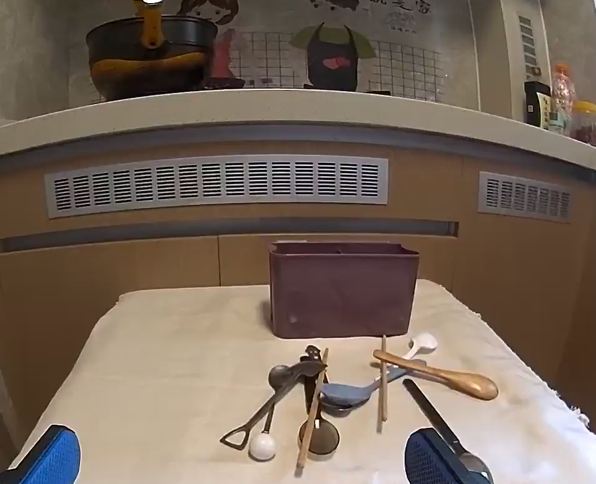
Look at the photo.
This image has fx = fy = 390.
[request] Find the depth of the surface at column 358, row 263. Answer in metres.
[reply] 0.443
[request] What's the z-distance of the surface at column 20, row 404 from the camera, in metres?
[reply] 0.633
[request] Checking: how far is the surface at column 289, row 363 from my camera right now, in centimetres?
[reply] 40.3
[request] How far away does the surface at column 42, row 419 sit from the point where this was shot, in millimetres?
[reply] 276
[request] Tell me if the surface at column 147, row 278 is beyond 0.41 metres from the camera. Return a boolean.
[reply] true
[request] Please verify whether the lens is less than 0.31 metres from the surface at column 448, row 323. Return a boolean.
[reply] false
